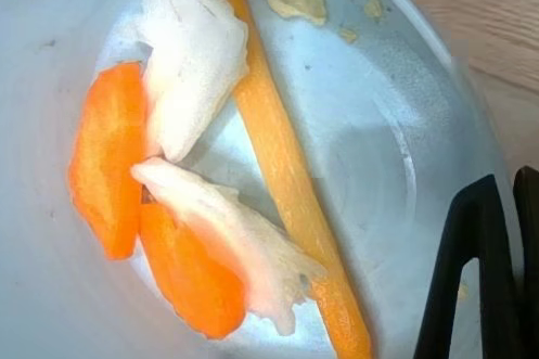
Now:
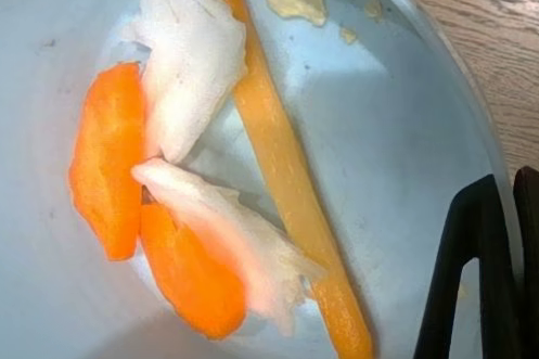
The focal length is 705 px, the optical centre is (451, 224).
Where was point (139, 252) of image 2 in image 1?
moved
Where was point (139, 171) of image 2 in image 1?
moved
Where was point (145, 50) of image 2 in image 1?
moved
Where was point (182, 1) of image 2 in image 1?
moved
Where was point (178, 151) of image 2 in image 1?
moved
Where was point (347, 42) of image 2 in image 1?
moved
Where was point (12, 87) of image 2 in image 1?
moved
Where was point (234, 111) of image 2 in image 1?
moved
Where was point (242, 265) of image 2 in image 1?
moved
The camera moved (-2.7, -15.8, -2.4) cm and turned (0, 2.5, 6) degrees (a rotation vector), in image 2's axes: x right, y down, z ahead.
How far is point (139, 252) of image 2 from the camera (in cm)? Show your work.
Match in image 1: it moved, so can't triangulate
Depth by eye ≈ 16.4 cm
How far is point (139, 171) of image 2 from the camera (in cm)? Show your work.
Match in image 1: it moved, so can't triangulate
Depth by eye ≈ 14.7 cm
